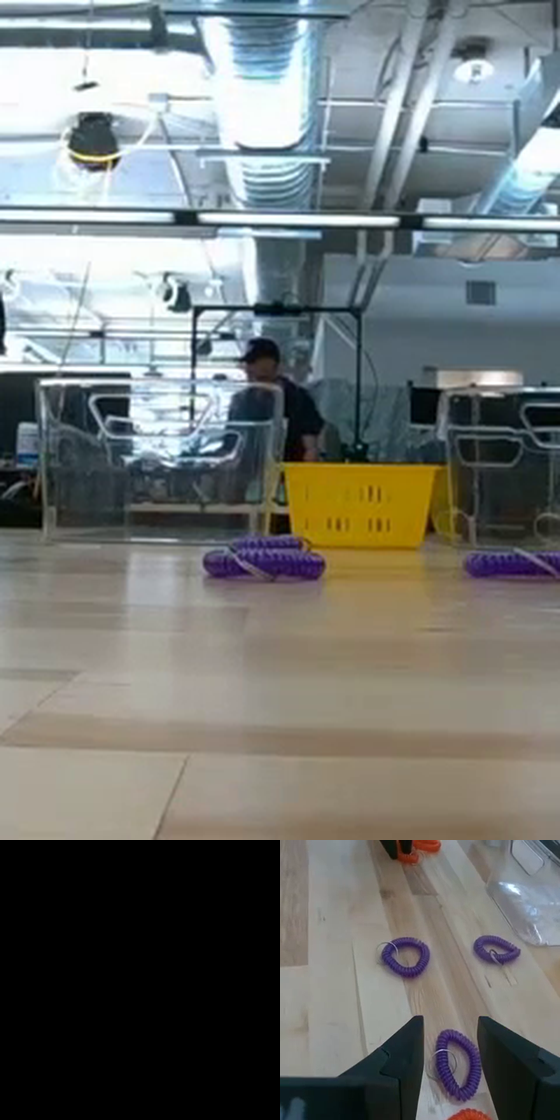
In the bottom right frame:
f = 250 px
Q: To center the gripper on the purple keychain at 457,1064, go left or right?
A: right
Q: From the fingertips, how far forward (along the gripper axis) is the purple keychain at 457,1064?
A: 7.5 centimeters
